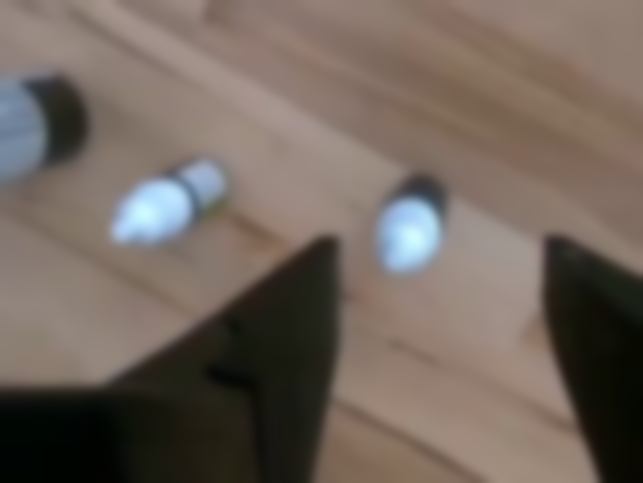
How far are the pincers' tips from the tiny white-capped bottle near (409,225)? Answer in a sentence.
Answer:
I'd put it at 2.0 inches.
